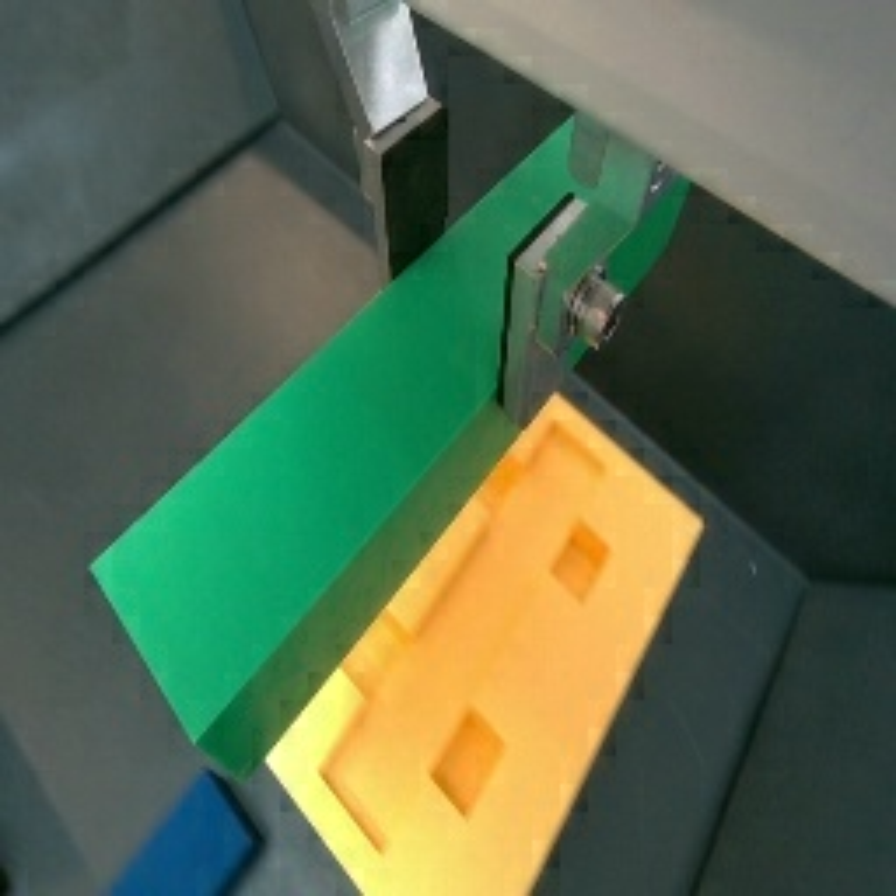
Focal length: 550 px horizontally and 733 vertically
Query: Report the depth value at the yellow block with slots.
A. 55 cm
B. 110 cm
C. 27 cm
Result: C
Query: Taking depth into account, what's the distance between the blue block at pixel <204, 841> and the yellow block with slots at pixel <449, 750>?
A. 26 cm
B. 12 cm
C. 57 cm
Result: B
